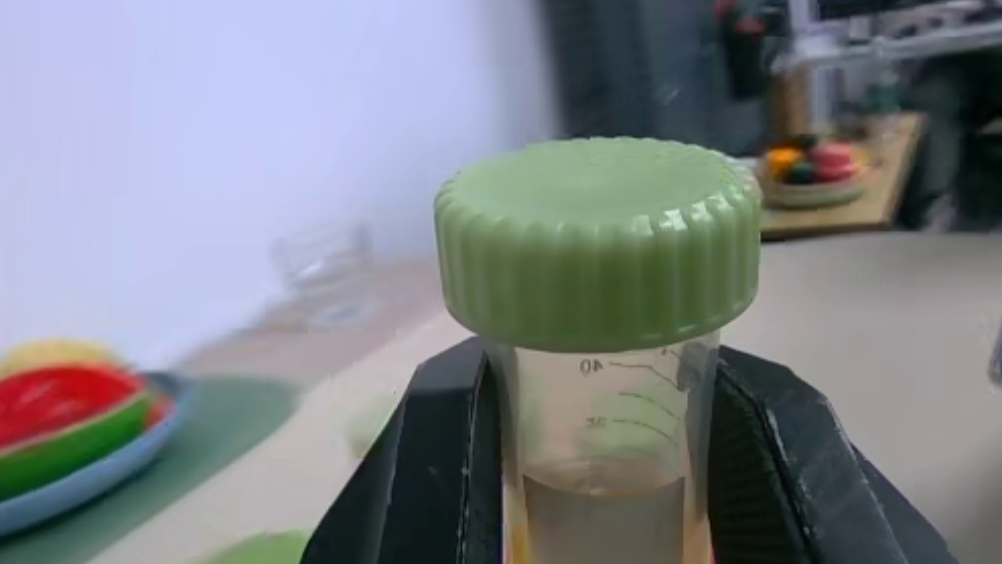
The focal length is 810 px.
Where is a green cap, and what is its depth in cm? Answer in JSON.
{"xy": [603, 244], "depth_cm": 6.9}
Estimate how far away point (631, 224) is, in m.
0.070
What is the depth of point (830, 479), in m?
0.069
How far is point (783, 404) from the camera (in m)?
0.080
